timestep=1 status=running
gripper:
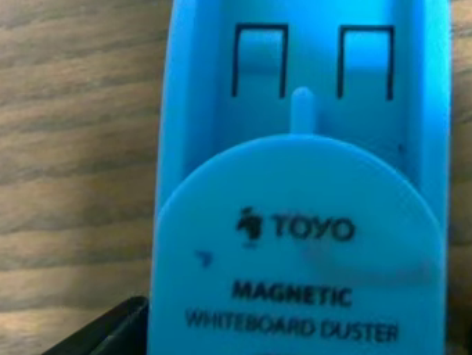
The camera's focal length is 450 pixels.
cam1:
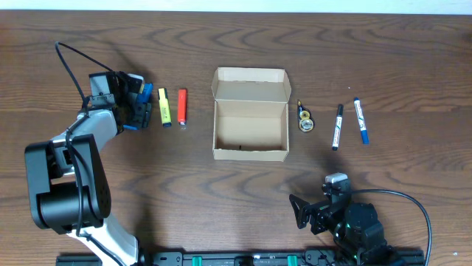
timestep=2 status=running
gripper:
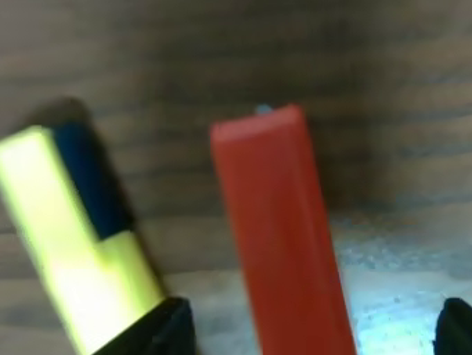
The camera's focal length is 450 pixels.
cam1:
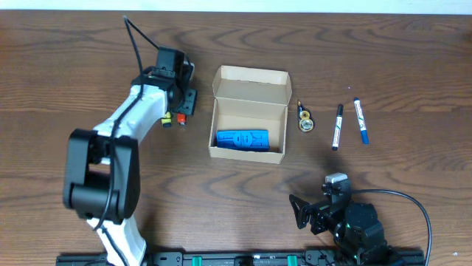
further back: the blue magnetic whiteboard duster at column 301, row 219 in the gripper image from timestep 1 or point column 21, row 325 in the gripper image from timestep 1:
Point column 21, row 325 in the gripper image from timestep 1
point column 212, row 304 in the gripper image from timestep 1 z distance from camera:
78 millimetres
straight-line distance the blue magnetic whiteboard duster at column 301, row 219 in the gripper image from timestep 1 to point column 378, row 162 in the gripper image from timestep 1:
16 millimetres
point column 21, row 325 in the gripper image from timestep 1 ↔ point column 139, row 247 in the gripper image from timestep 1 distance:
35 millimetres
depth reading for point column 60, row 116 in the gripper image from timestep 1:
119 millimetres
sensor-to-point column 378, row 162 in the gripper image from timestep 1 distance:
72 millimetres
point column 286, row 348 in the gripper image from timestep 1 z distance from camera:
75 millimetres
